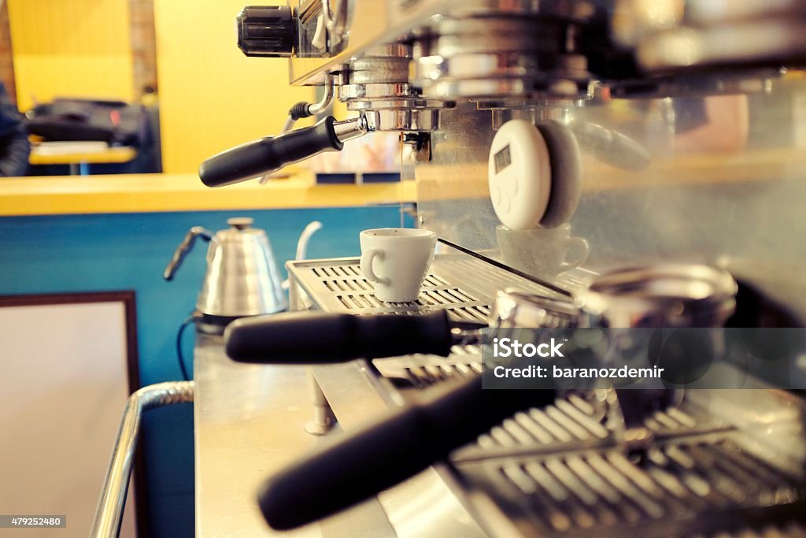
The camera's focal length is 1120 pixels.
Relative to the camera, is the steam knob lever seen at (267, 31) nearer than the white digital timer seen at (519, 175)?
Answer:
No.
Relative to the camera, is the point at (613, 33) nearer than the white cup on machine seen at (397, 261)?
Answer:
Yes.
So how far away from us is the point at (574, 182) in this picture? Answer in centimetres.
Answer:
75.0 cm.
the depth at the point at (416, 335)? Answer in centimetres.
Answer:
66.6 cm.
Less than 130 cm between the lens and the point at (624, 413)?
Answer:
Yes.
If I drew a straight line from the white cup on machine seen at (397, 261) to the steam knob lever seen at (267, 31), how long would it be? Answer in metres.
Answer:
0.241 m.
